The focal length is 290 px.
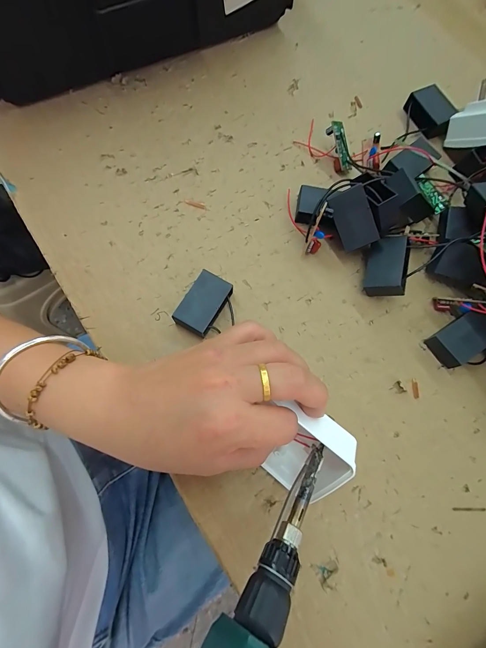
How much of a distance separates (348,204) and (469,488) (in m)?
0.233

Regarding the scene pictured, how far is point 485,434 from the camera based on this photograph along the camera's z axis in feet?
0.740

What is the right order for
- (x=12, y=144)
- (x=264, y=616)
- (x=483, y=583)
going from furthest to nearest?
(x=12, y=144)
(x=483, y=583)
(x=264, y=616)

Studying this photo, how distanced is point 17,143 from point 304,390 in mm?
357

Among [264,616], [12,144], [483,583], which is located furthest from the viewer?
[12,144]

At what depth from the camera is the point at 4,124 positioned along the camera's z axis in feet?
0.961

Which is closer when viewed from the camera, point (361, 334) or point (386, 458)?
point (386, 458)

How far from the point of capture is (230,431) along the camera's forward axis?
0.140 metres

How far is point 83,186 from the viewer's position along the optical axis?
274 millimetres

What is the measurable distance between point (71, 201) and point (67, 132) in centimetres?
7.9

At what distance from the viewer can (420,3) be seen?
36.4 centimetres

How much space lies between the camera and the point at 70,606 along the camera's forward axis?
22.9 cm

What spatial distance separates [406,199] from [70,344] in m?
0.273

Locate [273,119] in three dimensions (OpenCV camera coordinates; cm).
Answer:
(3.2, -21.2, 30.2)

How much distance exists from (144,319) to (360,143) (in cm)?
27.8

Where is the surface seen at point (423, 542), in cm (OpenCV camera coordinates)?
(12.7, 15.4, 20.5)

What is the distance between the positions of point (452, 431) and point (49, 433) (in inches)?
13.33

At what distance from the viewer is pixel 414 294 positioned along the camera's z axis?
256mm

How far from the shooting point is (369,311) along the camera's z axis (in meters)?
0.251

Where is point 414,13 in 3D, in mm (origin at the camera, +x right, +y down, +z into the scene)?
(211, -383, 360)

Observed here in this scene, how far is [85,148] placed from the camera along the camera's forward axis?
11.24 inches

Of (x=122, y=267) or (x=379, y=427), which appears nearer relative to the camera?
(x=379, y=427)

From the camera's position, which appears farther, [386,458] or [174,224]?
[174,224]
